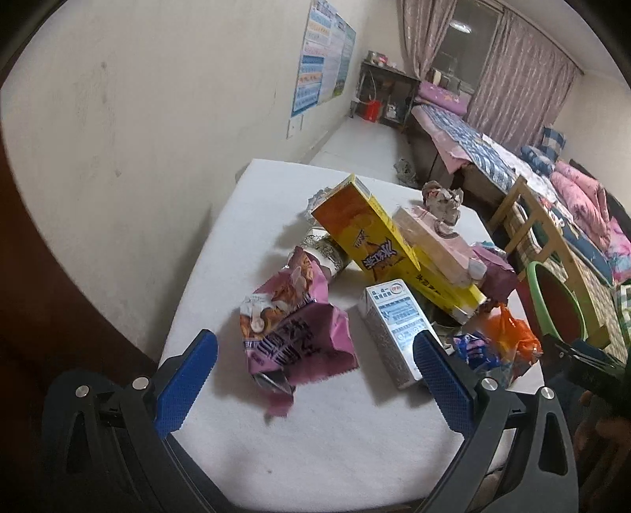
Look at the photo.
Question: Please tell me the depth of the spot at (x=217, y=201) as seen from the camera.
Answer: 23.8 inches

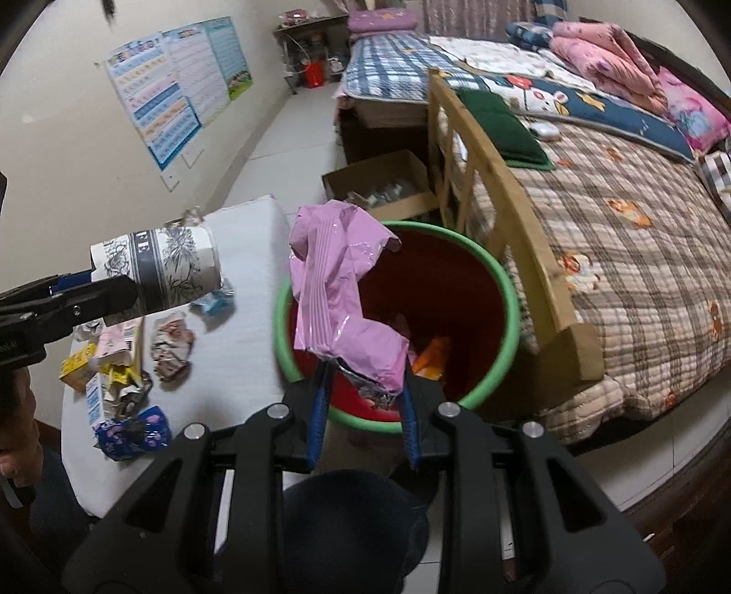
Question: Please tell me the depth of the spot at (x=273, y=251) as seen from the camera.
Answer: 15.2 inches

